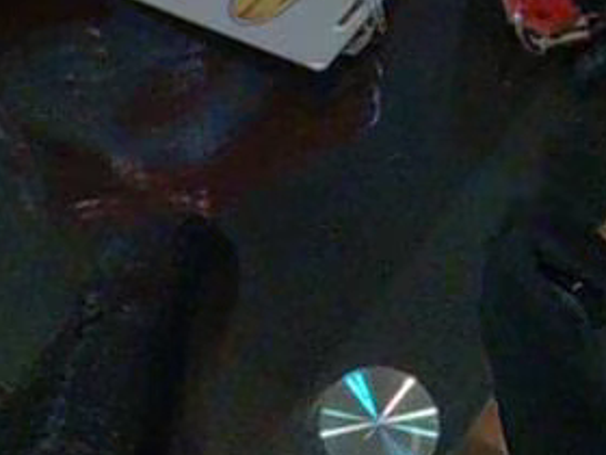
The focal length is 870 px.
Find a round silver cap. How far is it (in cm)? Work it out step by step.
Position in the image: (375, 427)
Edge pixels: (316, 440), (439, 412)
Span in pixels = √((439 − 316)² + (440 − 412)²) = 126 px
True span ≈ 3.1 cm
Depth = focal length × true span / span in pixels = 870 × 3.1 / 126 = 21.4 cm
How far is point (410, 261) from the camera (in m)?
0.24
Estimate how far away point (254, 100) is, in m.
0.27
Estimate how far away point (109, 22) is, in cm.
28.8
